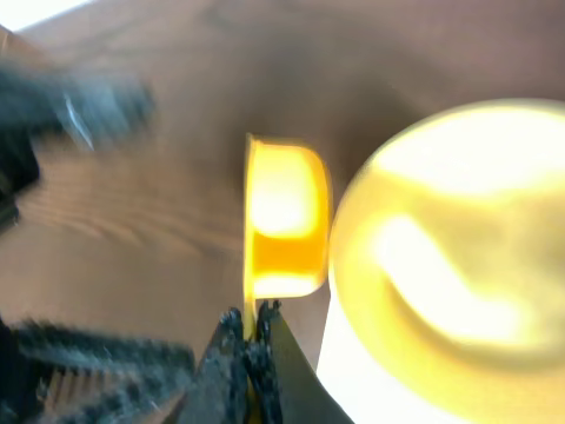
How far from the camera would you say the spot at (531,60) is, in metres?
Somewhere near 0.247m.
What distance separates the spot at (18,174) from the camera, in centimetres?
The camera is 15.9cm from the spot at (18,174).
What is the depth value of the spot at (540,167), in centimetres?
About 15.9cm.
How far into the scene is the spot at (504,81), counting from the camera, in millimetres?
Roughly 251mm from the viewpoint.
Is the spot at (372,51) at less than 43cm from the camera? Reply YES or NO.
YES
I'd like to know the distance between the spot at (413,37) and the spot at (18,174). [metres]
Approximately 0.273m.
